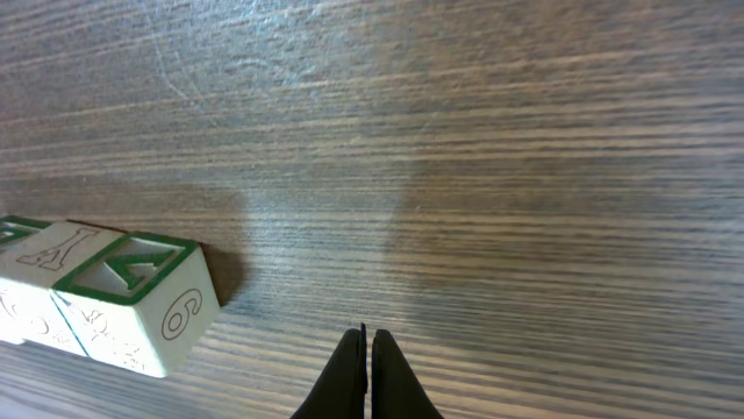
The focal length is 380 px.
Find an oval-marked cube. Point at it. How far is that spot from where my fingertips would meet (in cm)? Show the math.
Where the fingertips would meet: pixel (367, 347), depth ≈ 9.5 cm
Oval-marked cube: pixel (135, 298), depth ≈ 10.0 cm
Forward = object depth - fingertip depth = 10.0 - 9.5 = 0.5 cm
Right of the fingertips ≈ -6.2 cm
Down from the fingertips ≈ -1.1 cm
Total distance = √(forward² + right² + down²) = √(0.5² + (-6.2)² + (-1.1)²) = 6.3 cm
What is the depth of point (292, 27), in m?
0.078
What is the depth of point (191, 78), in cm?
9.1
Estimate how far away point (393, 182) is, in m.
0.090
